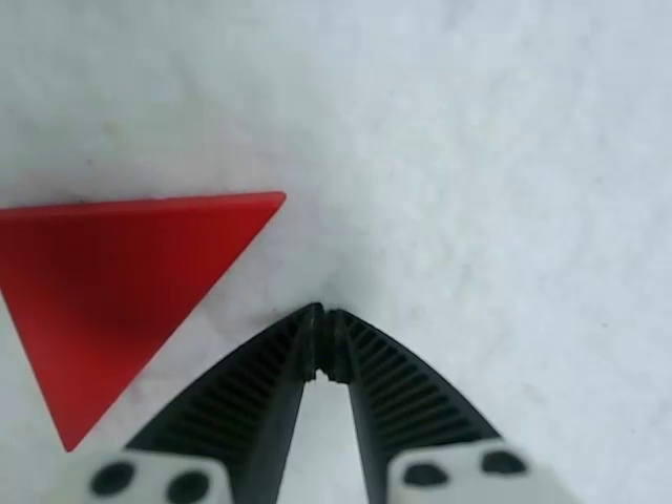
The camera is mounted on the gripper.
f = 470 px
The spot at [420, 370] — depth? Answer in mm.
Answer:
Depth: 97 mm.
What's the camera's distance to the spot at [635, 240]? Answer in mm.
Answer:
I'd estimate 104 mm.
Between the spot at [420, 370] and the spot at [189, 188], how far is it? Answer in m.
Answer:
Looks like 0.063 m.
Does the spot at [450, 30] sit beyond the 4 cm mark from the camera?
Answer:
Yes.
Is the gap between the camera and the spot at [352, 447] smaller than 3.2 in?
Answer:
No.
